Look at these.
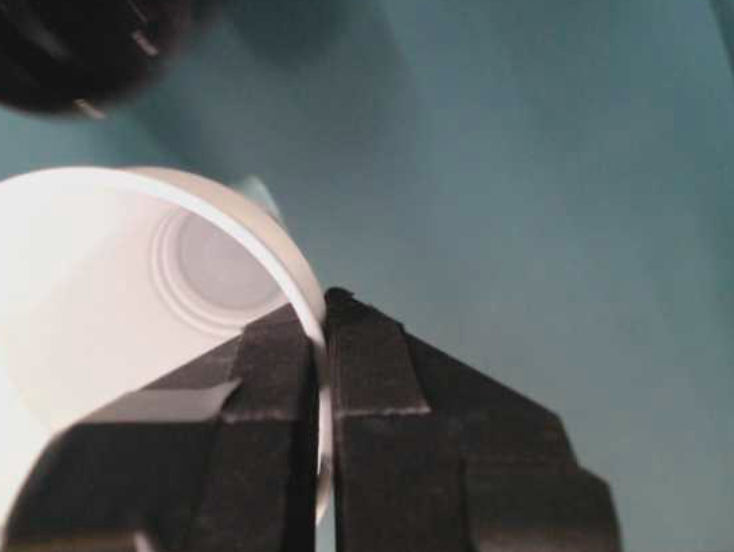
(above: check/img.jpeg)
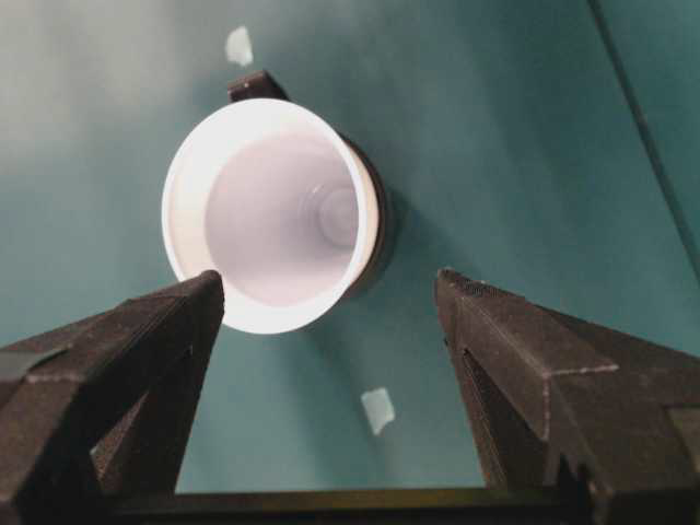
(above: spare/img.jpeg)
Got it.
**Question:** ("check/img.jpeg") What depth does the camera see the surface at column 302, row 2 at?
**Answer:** 26.5 cm.

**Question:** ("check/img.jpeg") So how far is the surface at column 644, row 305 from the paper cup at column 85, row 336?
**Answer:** 19.9 cm.

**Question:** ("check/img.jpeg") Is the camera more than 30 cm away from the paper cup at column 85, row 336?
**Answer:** No.

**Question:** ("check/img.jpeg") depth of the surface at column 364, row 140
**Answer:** 28.1 cm.

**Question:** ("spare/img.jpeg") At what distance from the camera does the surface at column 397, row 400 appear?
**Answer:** 33.1 cm.

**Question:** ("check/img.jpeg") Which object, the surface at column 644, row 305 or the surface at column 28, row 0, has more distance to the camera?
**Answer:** The surface at column 644, row 305.

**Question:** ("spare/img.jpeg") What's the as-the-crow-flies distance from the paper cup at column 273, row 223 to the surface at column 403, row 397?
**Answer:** 10.1 cm.

